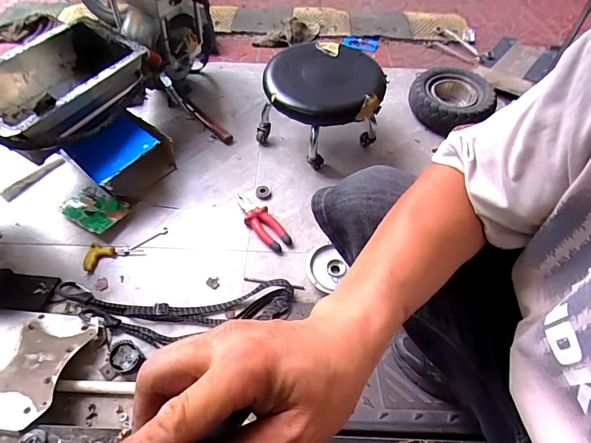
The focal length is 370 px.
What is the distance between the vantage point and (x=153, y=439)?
0.184 m

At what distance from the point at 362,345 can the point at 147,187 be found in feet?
3.036

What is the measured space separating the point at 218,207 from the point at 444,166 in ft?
2.299

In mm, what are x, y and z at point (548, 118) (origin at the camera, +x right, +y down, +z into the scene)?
(185, -75, 270)

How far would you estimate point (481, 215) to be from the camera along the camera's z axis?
333 millimetres

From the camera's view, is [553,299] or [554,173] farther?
[553,299]

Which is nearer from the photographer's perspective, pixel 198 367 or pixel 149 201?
pixel 198 367

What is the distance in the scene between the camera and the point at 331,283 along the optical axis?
829mm

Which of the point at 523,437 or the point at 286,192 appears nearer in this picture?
the point at 523,437

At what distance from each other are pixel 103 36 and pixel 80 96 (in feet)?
0.786

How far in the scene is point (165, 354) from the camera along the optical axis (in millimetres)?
228

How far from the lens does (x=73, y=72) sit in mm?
1010

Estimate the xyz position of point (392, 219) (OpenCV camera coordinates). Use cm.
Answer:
(9.0, -0.2, 34.4)

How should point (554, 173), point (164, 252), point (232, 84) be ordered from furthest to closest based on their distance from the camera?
point (232, 84) > point (164, 252) > point (554, 173)

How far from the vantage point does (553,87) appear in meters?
0.266

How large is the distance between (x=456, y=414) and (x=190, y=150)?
0.917 metres

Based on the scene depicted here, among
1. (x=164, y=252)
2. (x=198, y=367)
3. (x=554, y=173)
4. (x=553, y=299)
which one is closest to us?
(x=198, y=367)

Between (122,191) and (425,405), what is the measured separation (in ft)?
2.843

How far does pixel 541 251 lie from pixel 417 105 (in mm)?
936

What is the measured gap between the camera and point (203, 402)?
0.194m

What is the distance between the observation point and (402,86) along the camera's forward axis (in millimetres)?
1306

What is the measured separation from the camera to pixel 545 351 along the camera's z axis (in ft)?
0.962

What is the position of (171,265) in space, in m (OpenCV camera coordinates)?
(-0.292, 0.104, 0.873)
